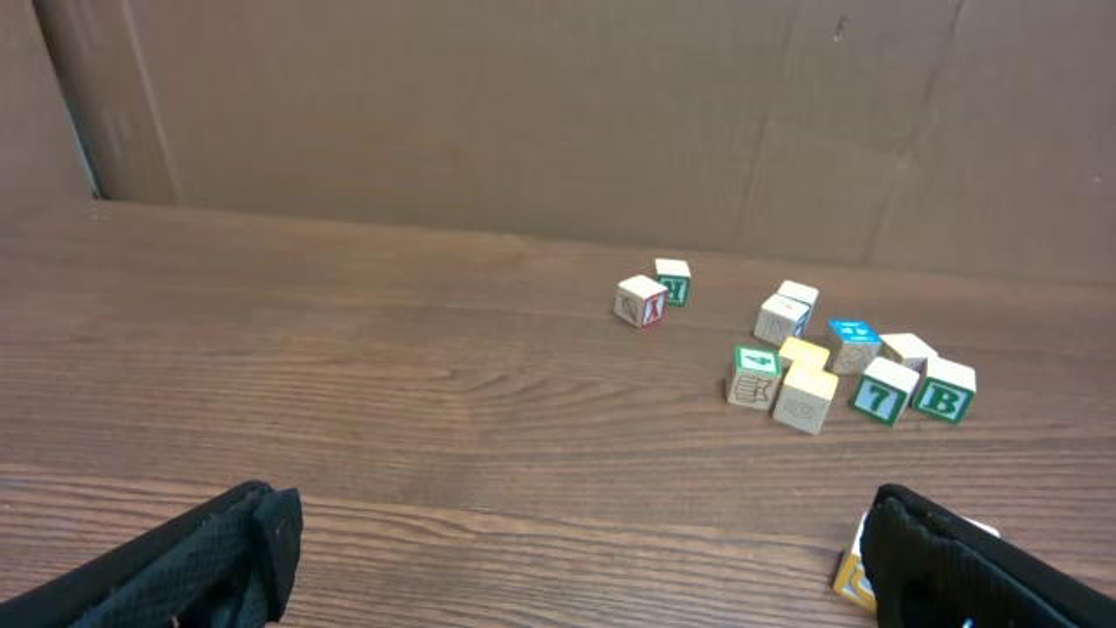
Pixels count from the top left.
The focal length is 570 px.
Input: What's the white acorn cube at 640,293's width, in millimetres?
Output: My estimate is 42 mm.
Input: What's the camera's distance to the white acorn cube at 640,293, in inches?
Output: It's roughly 18.1 in from the lens.
